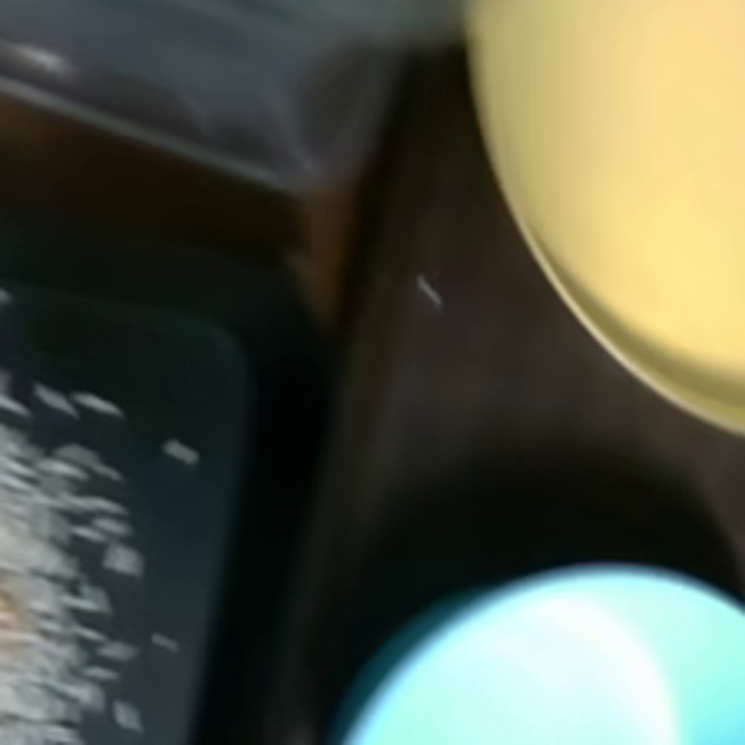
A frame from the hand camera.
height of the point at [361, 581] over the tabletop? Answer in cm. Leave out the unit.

0

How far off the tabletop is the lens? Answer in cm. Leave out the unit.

25

